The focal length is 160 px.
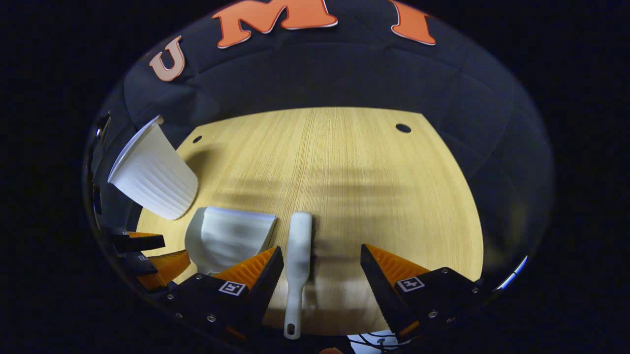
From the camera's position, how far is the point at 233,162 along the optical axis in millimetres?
354

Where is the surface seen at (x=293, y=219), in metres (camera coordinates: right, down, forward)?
(-0.033, 0.064, 0.222)

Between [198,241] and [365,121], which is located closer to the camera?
[198,241]

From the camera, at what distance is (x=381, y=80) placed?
12.89 inches

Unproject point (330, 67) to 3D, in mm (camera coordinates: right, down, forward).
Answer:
(39, -342, 311)

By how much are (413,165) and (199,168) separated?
21.68 inches

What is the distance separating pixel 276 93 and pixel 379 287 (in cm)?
53.9

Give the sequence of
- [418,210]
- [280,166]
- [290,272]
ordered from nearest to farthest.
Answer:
[290,272] < [418,210] < [280,166]

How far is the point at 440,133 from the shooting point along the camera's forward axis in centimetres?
38.8

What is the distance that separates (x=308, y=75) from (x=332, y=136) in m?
0.216

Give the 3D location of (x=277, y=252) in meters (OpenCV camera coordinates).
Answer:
(-0.036, 0.077, 0.130)

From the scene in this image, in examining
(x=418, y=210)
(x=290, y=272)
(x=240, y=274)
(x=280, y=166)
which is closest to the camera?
(x=240, y=274)

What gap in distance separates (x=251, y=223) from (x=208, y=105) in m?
0.504

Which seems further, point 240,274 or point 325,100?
point 325,100

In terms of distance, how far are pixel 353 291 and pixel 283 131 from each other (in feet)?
1.445

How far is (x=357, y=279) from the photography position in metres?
0.185

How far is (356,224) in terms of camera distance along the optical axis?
239mm

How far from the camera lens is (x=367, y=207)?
0.255 meters

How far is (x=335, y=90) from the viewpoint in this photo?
1.282 feet

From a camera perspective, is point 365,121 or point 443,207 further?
point 365,121

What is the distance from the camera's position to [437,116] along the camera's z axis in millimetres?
387

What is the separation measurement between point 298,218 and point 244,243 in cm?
11.3

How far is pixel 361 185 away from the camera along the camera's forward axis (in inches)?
11.15
